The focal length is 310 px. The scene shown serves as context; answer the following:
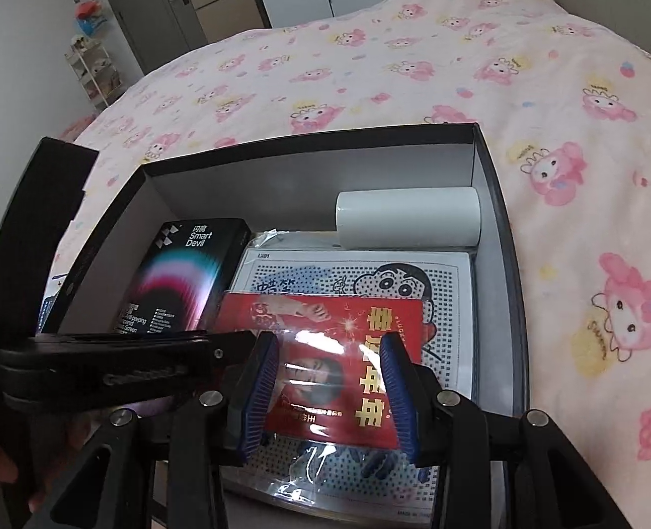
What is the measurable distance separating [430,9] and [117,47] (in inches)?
110.07

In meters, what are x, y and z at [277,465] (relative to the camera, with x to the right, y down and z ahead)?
(-0.027, 0.114, 0.148)

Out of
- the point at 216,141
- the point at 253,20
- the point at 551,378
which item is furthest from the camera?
the point at 253,20

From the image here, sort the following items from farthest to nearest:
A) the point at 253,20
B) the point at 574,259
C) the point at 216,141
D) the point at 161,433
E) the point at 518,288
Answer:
the point at 253,20 > the point at 216,141 > the point at 574,259 > the point at 518,288 > the point at 161,433

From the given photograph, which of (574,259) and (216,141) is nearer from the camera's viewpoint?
(574,259)

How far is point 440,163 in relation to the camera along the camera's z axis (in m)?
0.194

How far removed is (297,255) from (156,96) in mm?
869

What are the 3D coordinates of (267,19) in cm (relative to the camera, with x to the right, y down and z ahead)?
(-36.6, -152.1, 146.2)

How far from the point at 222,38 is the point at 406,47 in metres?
1.741

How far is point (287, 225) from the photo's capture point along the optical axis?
0.269 meters

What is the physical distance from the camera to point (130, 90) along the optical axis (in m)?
0.966

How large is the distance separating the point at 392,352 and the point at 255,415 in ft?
0.168

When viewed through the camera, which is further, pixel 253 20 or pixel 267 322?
pixel 253 20

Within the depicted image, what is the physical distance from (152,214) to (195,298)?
119mm

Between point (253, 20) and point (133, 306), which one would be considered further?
point (253, 20)

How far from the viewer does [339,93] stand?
1.432ft

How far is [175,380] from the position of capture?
10.4cm

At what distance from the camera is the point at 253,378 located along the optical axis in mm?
86

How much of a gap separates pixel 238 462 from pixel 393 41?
776mm

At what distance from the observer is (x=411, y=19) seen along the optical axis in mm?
597

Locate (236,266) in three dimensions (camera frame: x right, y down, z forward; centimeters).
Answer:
(-7.3, 0.2, 24.6)

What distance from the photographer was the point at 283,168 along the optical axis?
0.741 feet

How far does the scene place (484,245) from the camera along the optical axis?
0.172 meters
